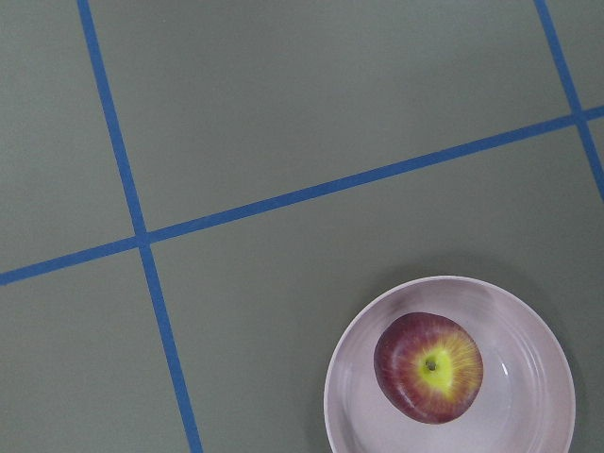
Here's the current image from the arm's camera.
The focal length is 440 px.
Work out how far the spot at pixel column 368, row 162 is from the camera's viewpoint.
38.9 cm.
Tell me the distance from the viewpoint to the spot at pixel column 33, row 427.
36.8 cm.
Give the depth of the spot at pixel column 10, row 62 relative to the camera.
39.5 cm.
